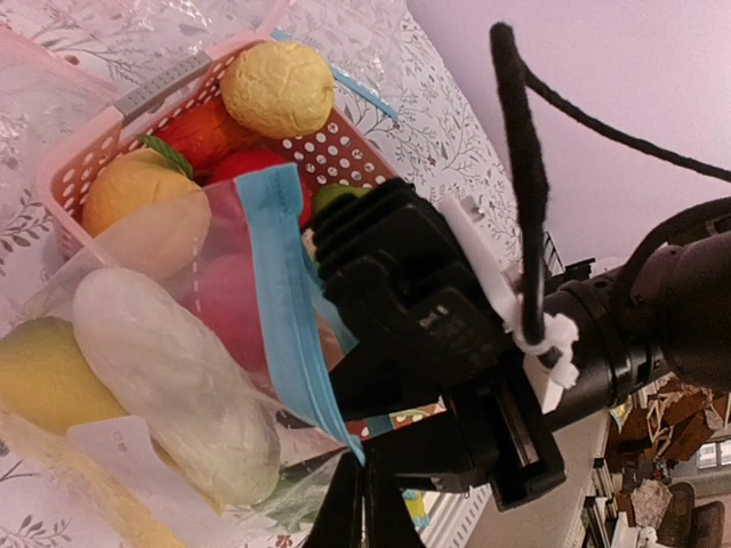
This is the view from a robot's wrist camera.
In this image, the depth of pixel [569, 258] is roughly 81.5 cm.
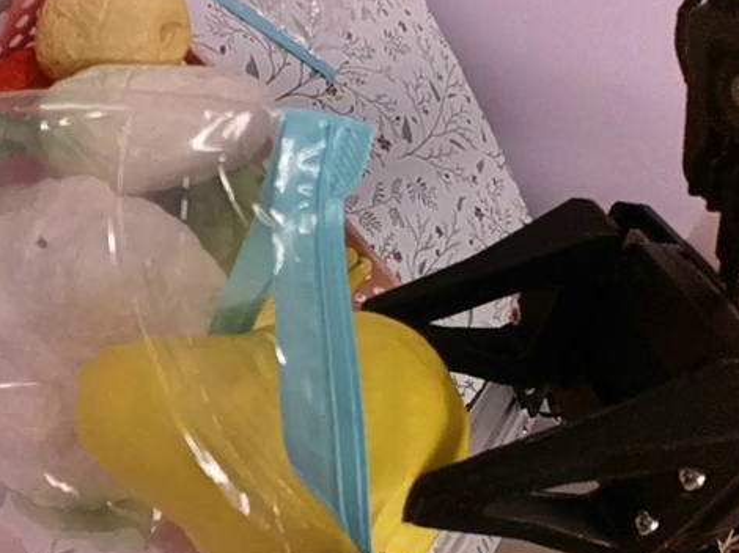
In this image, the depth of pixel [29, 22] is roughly 21.8 cm.
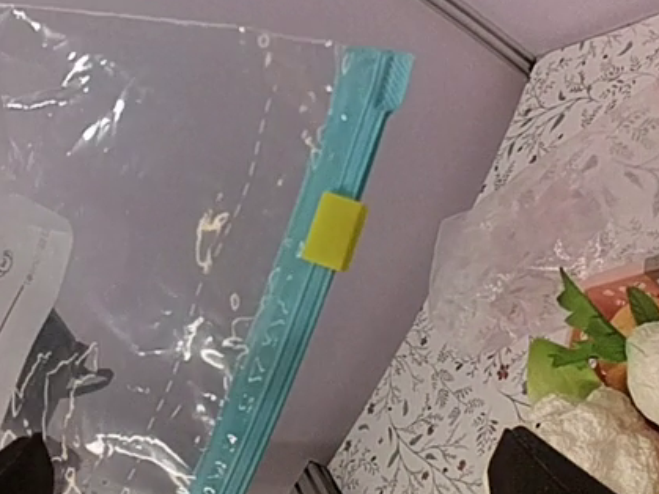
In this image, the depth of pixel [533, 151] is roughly 68.4 cm.
